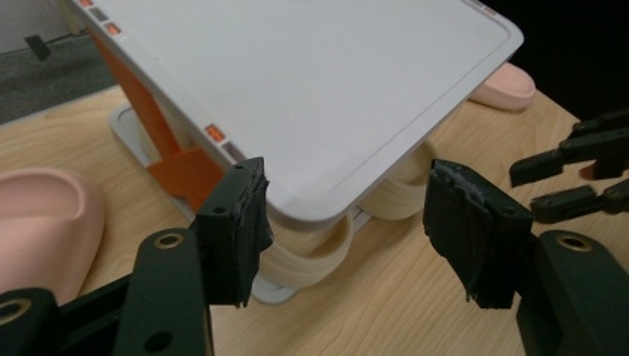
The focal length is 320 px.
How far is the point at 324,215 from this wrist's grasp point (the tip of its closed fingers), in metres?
0.021

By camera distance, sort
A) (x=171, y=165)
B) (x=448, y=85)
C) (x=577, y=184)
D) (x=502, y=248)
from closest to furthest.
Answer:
(x=502, y=248), (x=448, y=85), (x=171, y=165), (x=577, y=184)

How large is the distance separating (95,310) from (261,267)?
0.192 meters

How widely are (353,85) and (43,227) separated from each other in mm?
224

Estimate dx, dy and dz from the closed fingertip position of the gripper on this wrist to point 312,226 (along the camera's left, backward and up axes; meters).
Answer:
(0.011, -0.016, -0.017)

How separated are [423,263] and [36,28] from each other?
5.277 ft

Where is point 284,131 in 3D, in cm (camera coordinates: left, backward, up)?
(1.4, -14.6, 2.1)

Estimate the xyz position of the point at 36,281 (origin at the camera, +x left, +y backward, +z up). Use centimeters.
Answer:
(17.7, -20.4, -6.6)

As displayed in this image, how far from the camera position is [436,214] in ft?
0.314

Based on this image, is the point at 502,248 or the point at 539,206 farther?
the point at 539,206

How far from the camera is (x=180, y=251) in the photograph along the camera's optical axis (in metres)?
0.065

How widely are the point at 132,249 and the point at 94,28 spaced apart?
6.95 inches

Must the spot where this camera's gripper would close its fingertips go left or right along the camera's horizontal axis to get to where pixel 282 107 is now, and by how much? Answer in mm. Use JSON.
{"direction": "left", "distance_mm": 25}

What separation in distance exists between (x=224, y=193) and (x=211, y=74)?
97 millimetres

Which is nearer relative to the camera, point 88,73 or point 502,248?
point 502,248

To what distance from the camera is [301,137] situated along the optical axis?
0.146 meters

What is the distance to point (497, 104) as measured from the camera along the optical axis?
458mm

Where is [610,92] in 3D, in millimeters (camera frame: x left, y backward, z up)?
(-570, -617, 165)

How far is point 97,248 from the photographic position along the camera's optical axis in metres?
0.252

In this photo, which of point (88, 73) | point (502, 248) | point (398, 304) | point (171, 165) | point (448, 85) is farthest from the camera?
point (88, 73)

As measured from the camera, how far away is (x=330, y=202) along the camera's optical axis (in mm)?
130

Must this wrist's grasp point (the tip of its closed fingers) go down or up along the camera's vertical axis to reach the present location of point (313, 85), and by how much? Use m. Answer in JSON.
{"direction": "up", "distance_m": 0.050}

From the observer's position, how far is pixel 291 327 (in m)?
0.261

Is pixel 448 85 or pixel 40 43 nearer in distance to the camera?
pixel 448 85

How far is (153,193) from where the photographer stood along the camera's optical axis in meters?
0.299

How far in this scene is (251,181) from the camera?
89mm

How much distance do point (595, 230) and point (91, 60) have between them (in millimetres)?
1547
